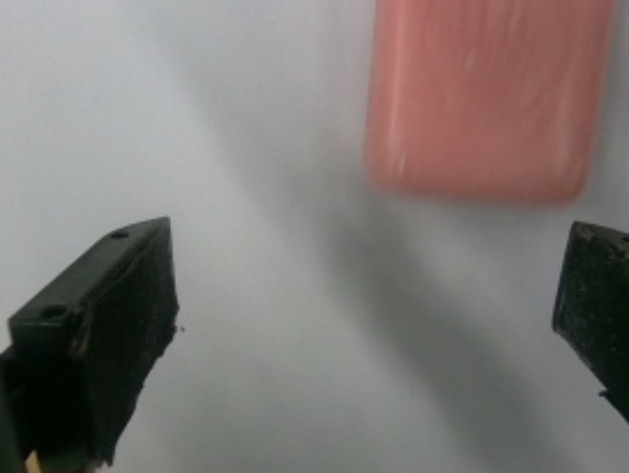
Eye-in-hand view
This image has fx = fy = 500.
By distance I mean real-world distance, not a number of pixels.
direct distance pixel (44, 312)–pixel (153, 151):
96 mm
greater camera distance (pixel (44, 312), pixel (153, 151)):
Pixel (153, 151)
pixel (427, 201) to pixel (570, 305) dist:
59 mm
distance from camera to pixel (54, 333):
63 mm
